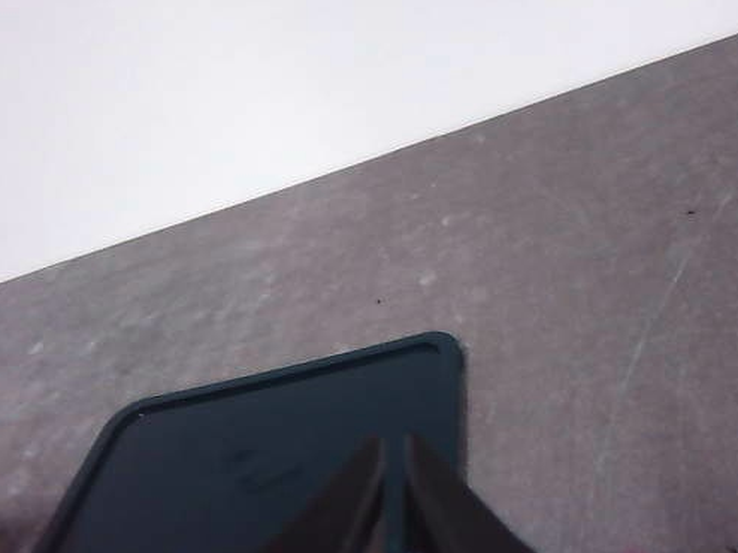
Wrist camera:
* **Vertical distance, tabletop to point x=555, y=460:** 0 millimetres
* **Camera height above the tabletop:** 266 millimetres
